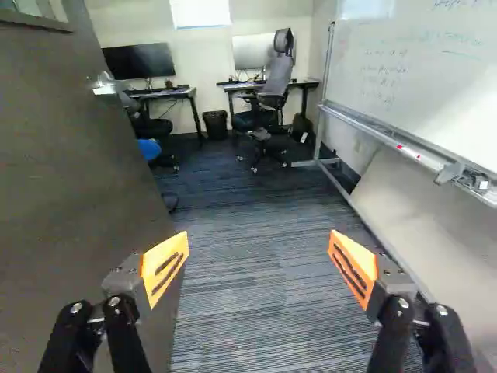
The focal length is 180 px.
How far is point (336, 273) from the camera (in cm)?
108.0
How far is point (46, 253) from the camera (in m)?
0.326
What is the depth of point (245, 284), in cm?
105.6
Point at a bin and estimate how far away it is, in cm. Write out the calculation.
Position in the image: (215, 124)
Opposite edges: (206, 125), (226, 125)
Apparent size = 226 - 206 = 20 px
Actual size: about 30.6 cm
Distance from the camera = focal length * actual size / apparent size = 180 * 30.6 / 20 = 275.4 cm
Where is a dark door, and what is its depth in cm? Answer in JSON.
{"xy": [70, 194], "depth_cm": 40.2}
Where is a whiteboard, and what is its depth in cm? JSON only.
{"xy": [419, 70], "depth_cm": 76.3}
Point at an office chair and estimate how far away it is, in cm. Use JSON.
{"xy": [272, 85], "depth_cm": 189.9}
